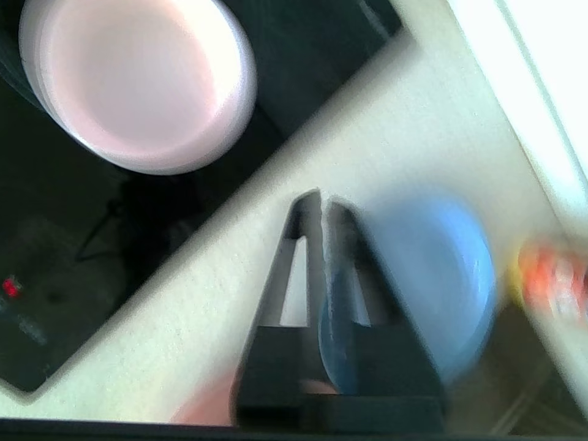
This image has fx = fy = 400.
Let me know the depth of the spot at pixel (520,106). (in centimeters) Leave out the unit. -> 41.5
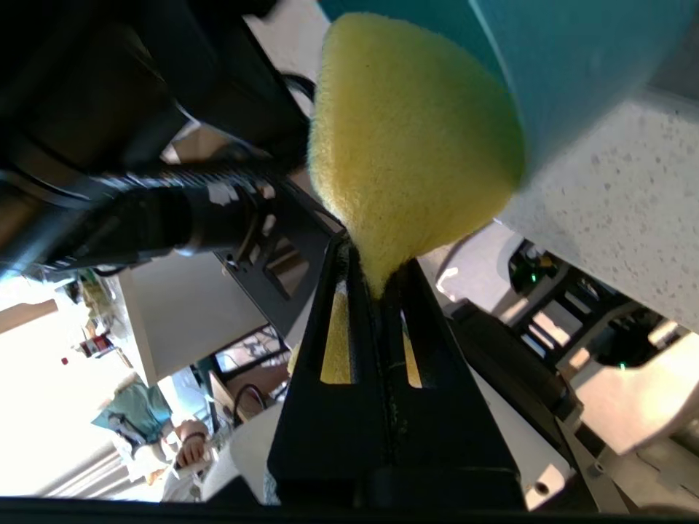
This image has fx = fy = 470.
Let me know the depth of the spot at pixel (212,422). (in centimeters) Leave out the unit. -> 198.7
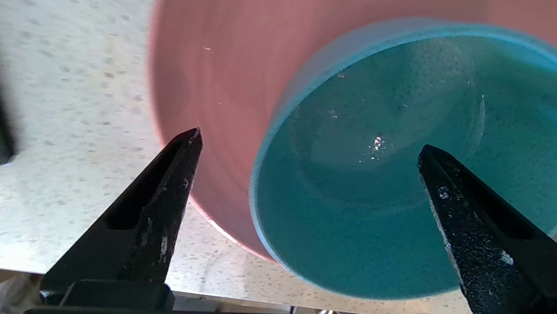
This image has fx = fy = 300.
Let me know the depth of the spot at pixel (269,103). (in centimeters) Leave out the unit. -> 15.3
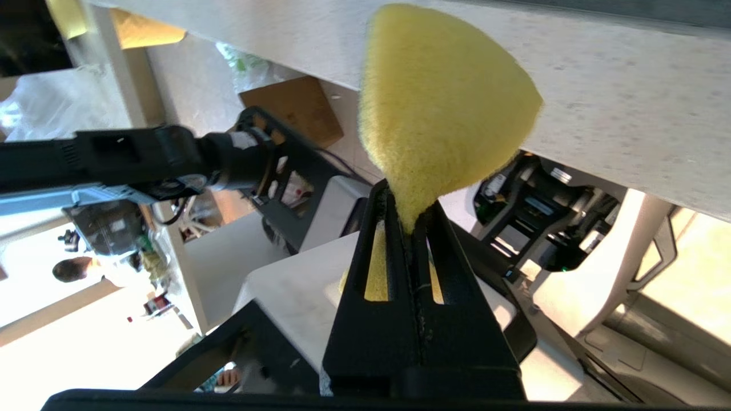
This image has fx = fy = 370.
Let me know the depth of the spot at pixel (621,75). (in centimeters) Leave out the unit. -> 23.3
